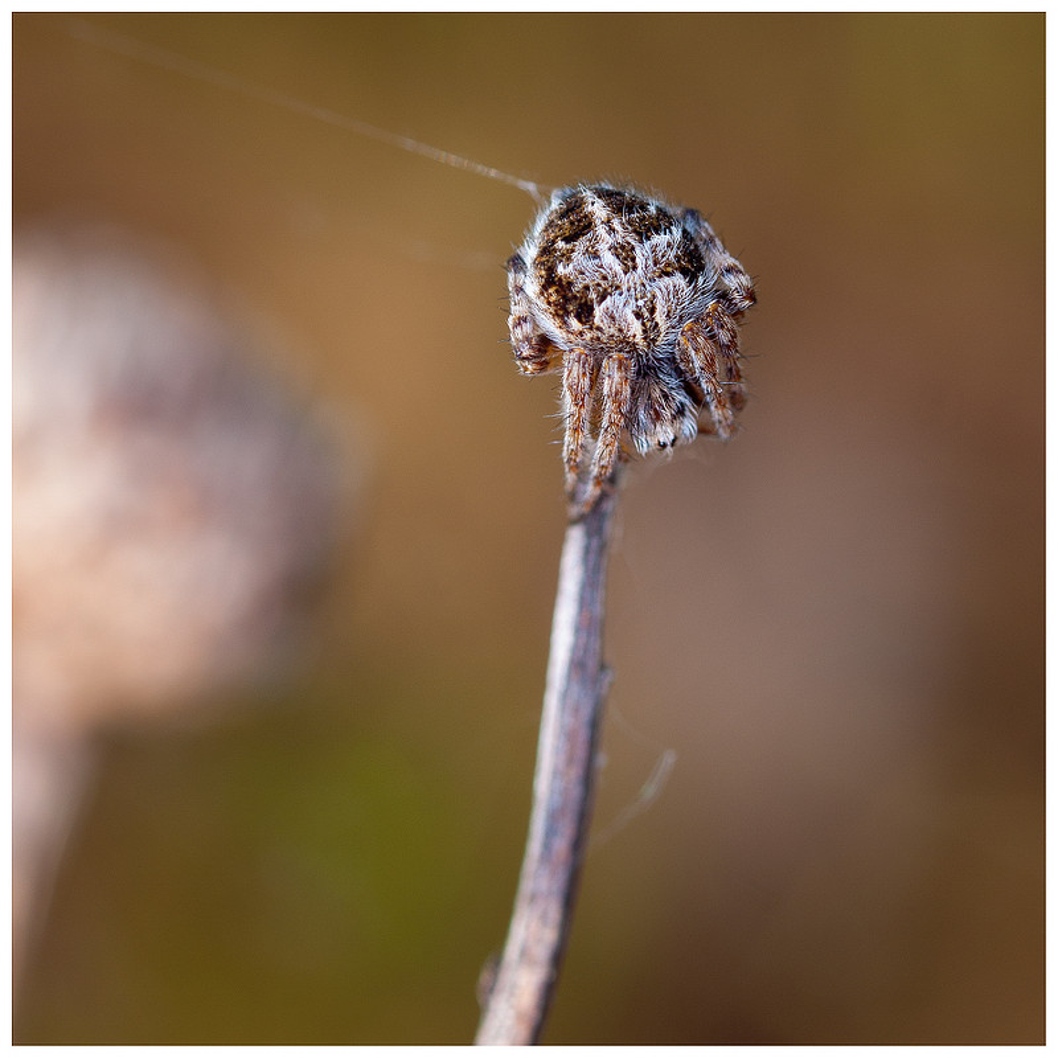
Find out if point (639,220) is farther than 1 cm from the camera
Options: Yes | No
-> Yes
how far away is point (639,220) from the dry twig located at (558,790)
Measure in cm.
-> 1.3 cm
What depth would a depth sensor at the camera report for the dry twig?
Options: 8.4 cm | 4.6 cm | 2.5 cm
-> 2.5 cm
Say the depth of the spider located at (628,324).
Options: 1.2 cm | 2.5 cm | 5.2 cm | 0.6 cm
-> 2.5 cm
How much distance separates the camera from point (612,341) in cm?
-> 2.5 cm
